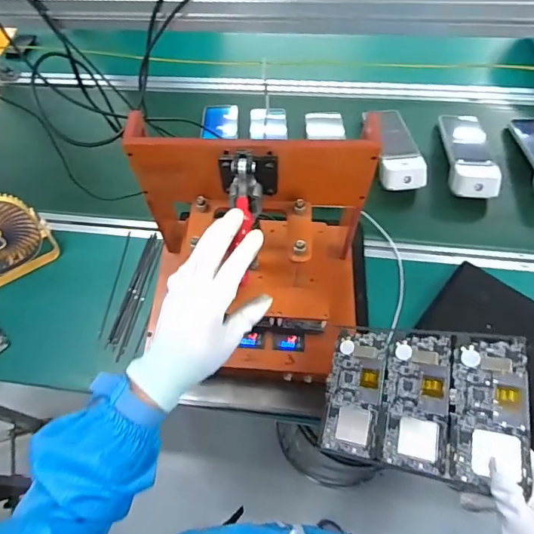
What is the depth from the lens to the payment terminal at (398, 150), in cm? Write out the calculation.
Edge pixels: (394, 110), (399, 191)
Actual span across the view ≈ 16.9 cm
Apparent span = √((399 - 394)² + (191 - 110)²) = 81 px
Focal length ≈ 440 px
Depth = focal length × actual span / apparent span = 440 × 16.9 / 81 = 91.8 cm
